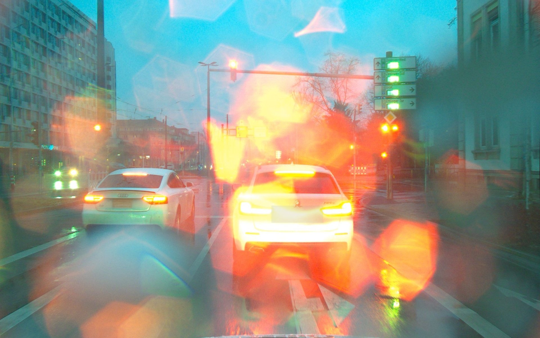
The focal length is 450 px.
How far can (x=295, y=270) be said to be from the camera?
6150mm

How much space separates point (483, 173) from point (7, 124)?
69305 millimetres

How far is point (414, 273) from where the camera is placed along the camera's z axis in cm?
635

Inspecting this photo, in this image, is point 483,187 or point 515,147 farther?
point 483,187

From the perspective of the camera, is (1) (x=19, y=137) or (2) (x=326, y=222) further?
(1) (x=19, y=137)

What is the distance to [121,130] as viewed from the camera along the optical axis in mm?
8481

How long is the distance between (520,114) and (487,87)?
2925 millimetres

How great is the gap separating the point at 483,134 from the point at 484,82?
226 centimetres

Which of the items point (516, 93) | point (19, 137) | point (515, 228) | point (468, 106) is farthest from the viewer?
point (19, 137)

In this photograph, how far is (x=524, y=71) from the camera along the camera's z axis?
16.8m

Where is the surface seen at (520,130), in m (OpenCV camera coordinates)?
(9.15, -1.27, 16.91)

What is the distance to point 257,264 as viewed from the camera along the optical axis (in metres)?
6.10

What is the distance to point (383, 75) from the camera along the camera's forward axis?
64.9ft

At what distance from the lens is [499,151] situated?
60.6ft

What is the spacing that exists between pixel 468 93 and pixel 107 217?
18.4m

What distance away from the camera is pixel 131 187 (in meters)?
8.47

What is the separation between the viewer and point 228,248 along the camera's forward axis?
6.06 meters

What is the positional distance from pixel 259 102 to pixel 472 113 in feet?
174

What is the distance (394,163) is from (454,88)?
1453 cm

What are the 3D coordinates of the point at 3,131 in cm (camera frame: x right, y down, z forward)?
(-3971, -489, 6647)

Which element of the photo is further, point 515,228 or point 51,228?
point 515,228

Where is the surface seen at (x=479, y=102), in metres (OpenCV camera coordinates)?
(9.16, -2.69, 20.22)

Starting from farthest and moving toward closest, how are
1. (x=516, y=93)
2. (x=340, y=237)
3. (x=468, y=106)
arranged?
1. (x=468, y=106)
2. (x=516, y=93)
3. (x=340, y=237)
